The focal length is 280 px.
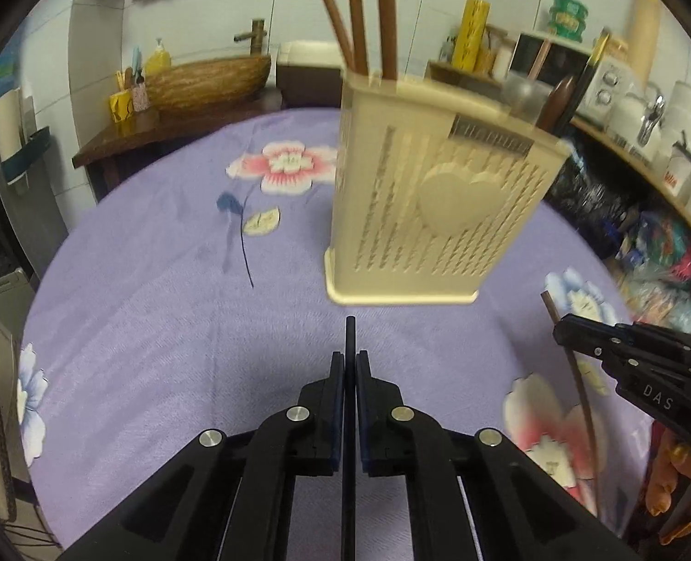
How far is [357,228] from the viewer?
0.530ft

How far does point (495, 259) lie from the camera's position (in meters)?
0.194

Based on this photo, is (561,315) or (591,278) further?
(591,278)

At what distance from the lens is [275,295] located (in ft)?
0.682

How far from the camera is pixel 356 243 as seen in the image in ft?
0.561

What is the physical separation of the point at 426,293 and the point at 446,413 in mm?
95

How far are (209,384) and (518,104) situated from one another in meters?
0.287

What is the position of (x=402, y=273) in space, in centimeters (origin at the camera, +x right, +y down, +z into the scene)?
(4.0, -0.5, 19.6)

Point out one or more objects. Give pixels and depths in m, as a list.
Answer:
- woven basket [207, 83]: 0.497 m
- thin black chopstick [349, 336]: 0.137 m
- purple flowered tablecloth [165, 301]: 0.188 m
- cream perforated utensil holder [437, 209]: 0.152 m

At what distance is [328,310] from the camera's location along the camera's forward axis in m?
0.206

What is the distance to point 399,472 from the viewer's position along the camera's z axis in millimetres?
64

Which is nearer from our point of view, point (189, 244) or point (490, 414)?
point (490, 414)

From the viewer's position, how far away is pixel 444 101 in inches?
4.04

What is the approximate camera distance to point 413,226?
0.533 feet

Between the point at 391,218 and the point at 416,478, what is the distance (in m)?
0.132

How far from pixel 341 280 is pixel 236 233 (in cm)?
11.9

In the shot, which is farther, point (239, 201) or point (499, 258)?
point (239, 201)

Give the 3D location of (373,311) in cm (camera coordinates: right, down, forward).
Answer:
(2.1, 2.3, 21.1)
